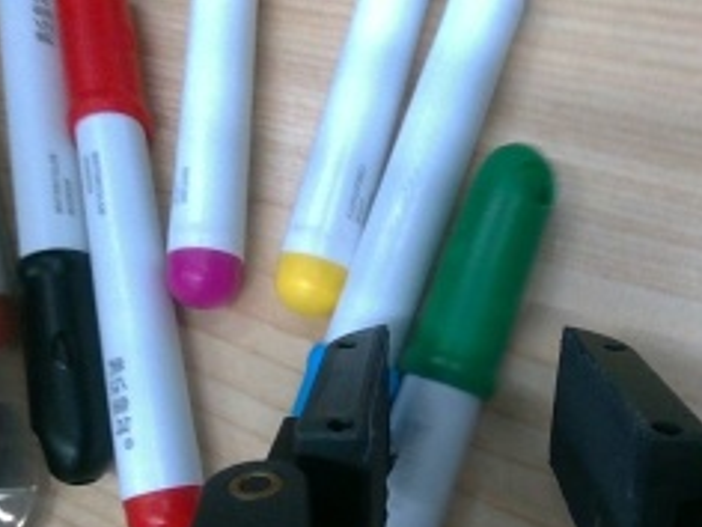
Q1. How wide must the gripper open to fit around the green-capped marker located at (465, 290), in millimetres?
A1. About 16 millimetres

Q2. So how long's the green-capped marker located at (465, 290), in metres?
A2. About 0.047 metres

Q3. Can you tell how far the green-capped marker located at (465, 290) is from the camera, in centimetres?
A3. About 11.5 centimetres

